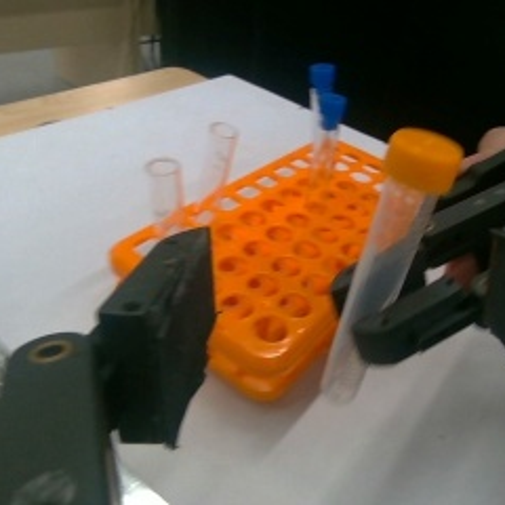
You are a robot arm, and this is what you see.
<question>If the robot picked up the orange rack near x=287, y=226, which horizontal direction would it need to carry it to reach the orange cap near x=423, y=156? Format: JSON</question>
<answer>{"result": "right"}</answer>
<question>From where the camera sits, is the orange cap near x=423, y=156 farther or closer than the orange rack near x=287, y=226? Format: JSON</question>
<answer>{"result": "closer"}</answer>
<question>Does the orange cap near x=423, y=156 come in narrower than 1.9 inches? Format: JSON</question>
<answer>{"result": true}</answer>
